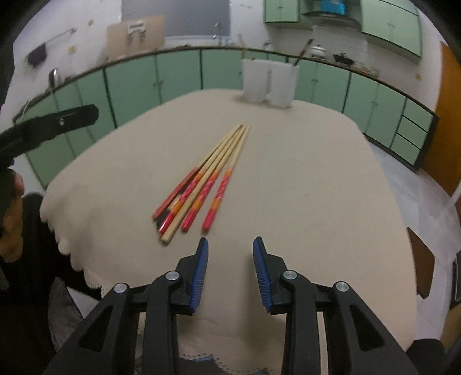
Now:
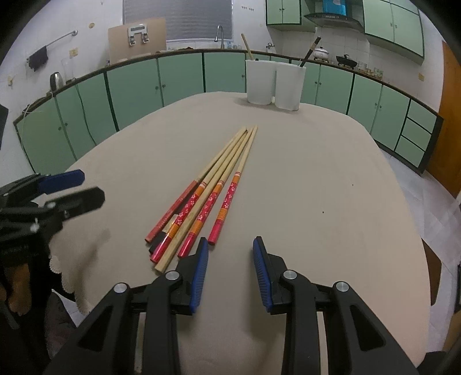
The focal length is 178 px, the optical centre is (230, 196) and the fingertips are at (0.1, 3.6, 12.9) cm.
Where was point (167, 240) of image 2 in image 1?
[171, 216]
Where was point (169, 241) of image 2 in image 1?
[173, 216]
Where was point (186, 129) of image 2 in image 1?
[184, 126]
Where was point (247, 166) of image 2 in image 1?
[241, 159]
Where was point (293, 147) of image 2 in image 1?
[284, 142]
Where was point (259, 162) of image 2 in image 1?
[251, 155]
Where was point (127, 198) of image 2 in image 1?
[133, 185]
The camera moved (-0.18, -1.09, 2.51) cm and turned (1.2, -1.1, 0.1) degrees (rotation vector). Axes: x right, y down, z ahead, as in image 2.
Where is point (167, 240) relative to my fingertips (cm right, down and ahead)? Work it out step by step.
In image 1: (171, 216)
Lens distortion: too large to triangulate
Depth by eye ≈ 12.8 cm
Right of the camera ≈ -4.9 cm
Down from the camera ≈ 3.4 cm
Offset = (right, down, depth) − fingertips = (-4.9, 3.4, 12.8) − (0.1, 3.6, 12.9) = (-5.0, -0.2, -0.1) cm
Is that point where the fingertips would close? no
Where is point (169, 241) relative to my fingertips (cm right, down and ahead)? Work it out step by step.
In image 1: (173, 216)
Lens distortion: too large to triangulate
Depth by eye ≈ 12.9 cm
Right of the camera ≈ -4.8 cm
Down from the camera ≈ 3.5 cm
Offset = (right, down, depth) − fingertips = (-4.8, 3.5, 12.9) − (0.1, 3.6, 12.9) = (-4.9, -0.1, 0.0) cm
Is that point where the fingertips would close? maybe
